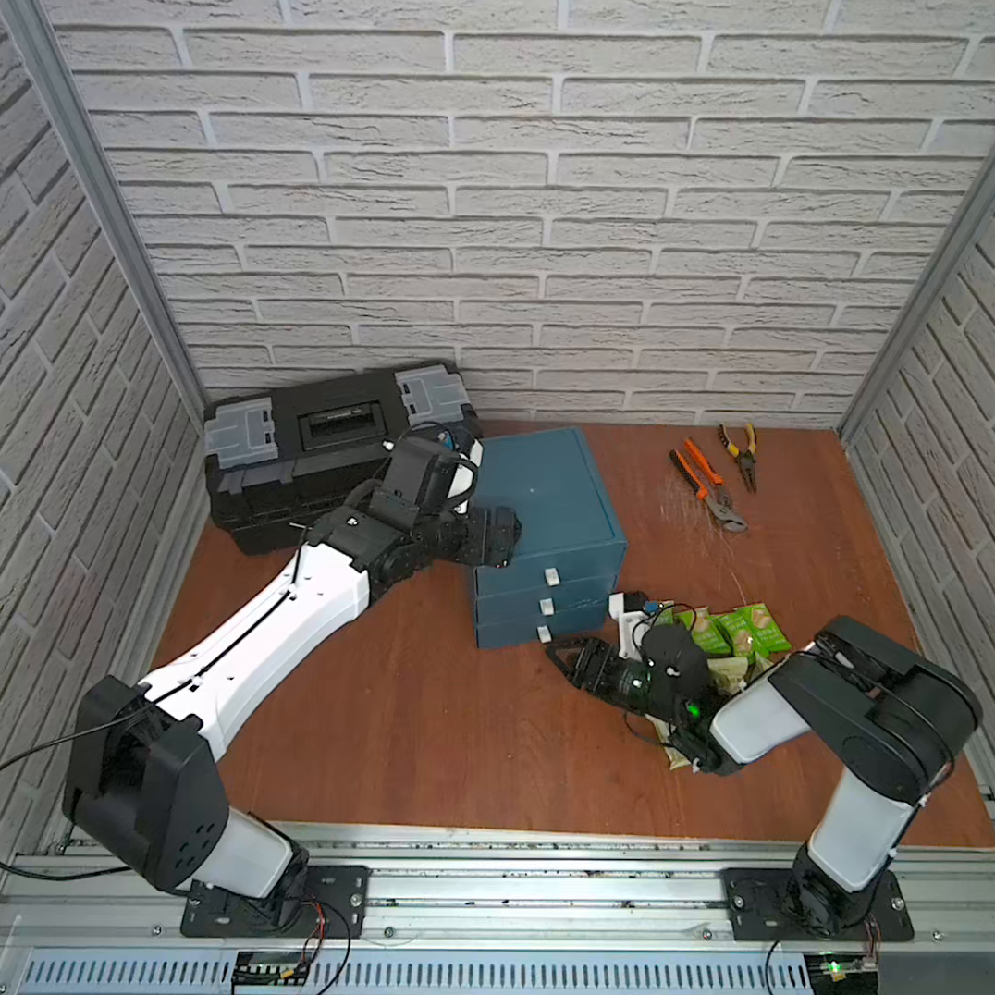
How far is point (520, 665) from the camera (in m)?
0.942
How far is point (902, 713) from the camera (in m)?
0.496
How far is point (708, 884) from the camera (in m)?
0.790
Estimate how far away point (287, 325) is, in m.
1.109
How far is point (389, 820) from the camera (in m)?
0.811
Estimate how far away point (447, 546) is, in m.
0.699
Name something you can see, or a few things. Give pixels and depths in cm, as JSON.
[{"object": "aluminium base rail frame", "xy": [485, 932], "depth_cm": 74.4}, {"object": "black plastic toolbox", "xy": [276, 465], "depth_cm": 94.2}, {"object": "orange handled pliers", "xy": [707, 484], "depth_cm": 114.9}, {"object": "yellow handled pliers", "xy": [747, 467], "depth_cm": 117.0}]
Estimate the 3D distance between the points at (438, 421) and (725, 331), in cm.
51.1
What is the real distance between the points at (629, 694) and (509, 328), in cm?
61.6
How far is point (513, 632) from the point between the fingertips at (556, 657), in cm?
6.7
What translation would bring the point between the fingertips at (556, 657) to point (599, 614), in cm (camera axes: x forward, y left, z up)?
-2.4, -5.6, 6.3
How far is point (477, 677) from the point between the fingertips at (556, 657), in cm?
11.3
